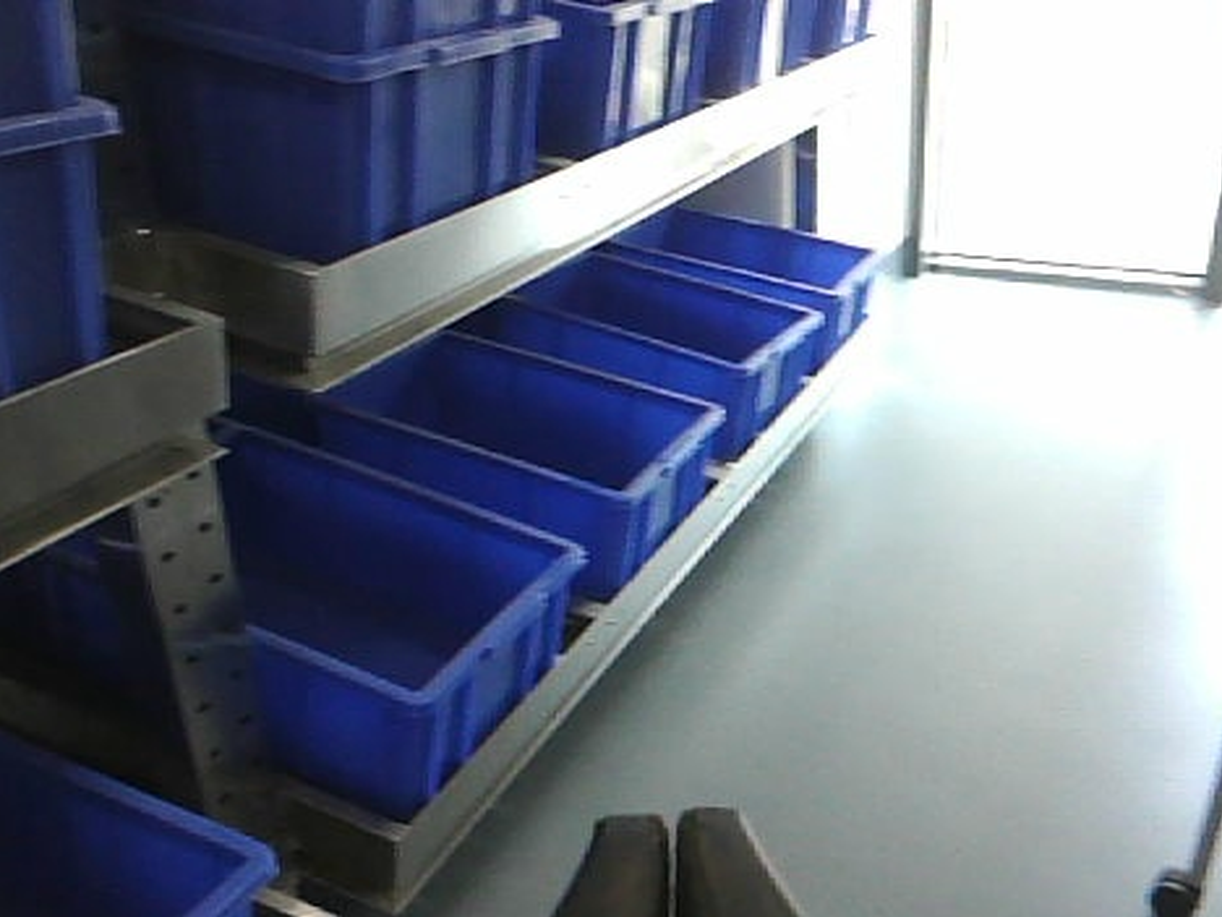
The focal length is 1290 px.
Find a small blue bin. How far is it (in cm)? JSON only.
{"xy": [288, 150], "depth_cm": 101.7}
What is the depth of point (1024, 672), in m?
1.922
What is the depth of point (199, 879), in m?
1.037
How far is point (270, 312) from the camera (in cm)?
102.9
